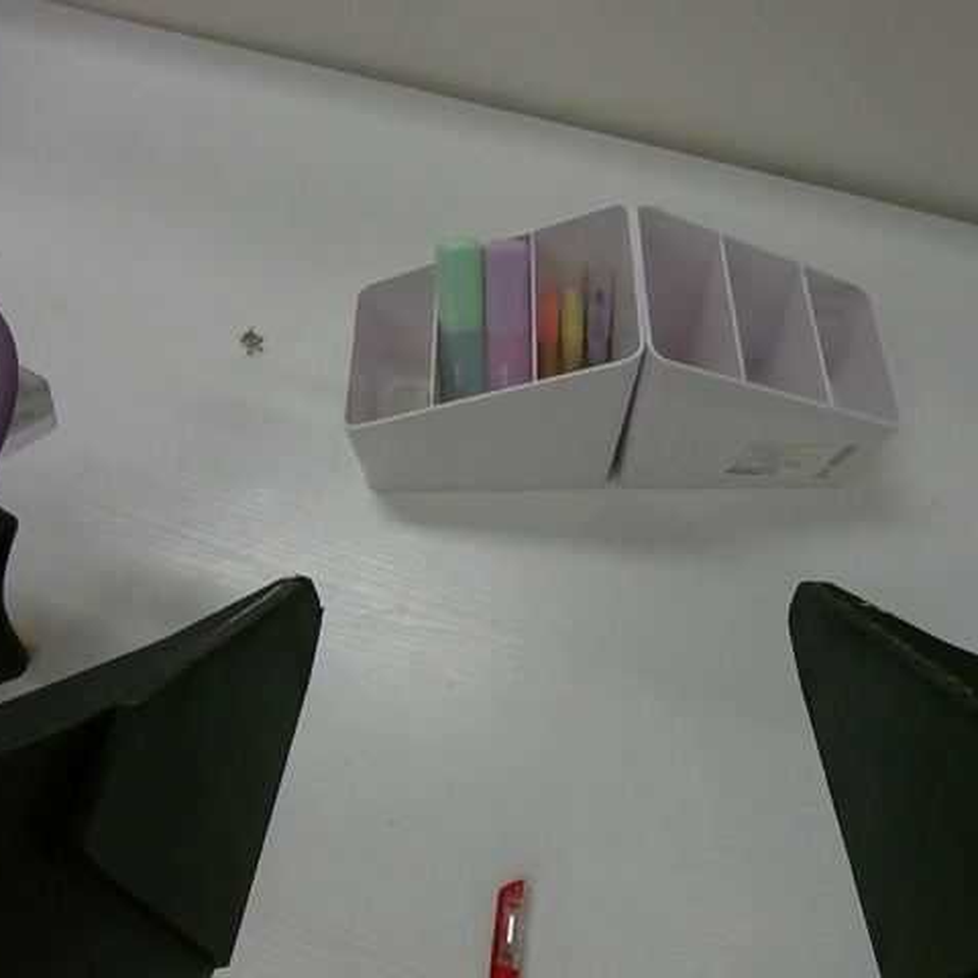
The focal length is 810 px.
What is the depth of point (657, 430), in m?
0.411
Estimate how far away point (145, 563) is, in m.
0.441
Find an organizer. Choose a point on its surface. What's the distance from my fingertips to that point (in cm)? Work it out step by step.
Where the fingertips would meet: pixel (549, 598), depth ≈ 14.9 cm
Organizer: pixel (789, 335), depth ≈ 44.8 cm
Forward = object depth - fingertip depth = 44.8 - 14.9 = 29.9 cm
Right of the fingertips ≈ 13.4 cm
Down from the fingertips ≈ -10.5 cm
Total distance = sqrt(forward^2 + right^2 + down^2) = sqrt(29.9^2 + 13.4^2 + (-10.5)^2) = 34.4 cm
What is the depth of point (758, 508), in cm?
47.1
